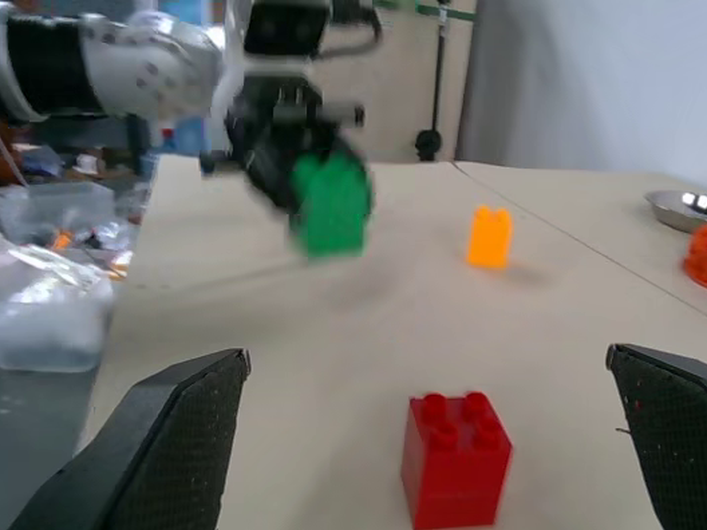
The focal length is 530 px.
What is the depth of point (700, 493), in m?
0.07
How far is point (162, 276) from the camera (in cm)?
35.5
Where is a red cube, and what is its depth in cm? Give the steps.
Position in the image: (454, 459)
Opposite edges: (457, 396), (457, 527)
Size in the image = 527 - 396 = 131 px
Physical size ≈ 4.8 cm
Distance from the camera = focal length · physical size / size in the image = 530 · 4.8 / 131 = 19.4 cm
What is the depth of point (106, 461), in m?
0.06
